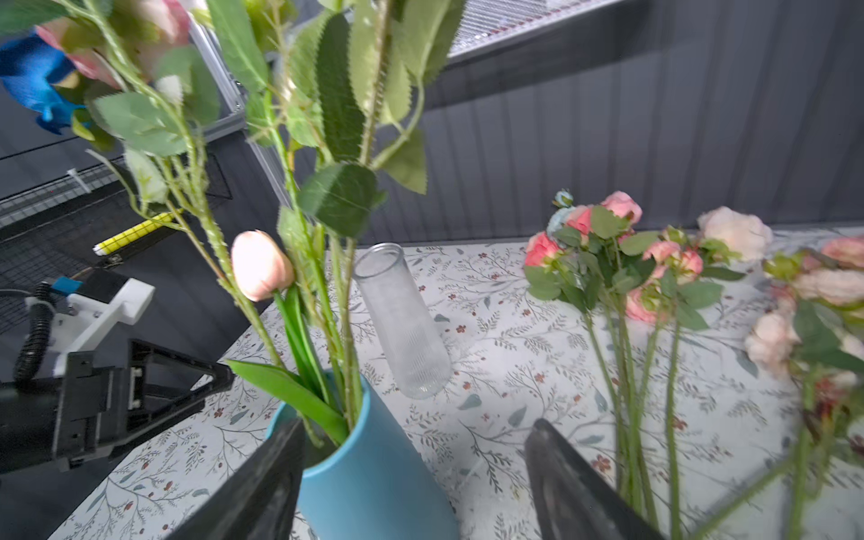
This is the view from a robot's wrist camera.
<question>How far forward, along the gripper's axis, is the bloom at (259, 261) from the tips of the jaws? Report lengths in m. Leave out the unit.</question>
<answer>0.109</answer>
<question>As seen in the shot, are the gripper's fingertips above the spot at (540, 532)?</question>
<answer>Yep.</answer>
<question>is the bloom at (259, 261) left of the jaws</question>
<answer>Yep.</answer>
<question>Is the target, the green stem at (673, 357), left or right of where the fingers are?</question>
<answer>right</answer>
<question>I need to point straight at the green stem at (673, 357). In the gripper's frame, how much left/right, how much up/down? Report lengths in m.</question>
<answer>0.314 to the right; 0.171 down</answer>
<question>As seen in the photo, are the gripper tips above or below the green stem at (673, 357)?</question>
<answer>Below.</answer>
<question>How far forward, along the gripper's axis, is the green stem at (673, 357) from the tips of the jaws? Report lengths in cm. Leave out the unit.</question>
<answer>21.3</answer>
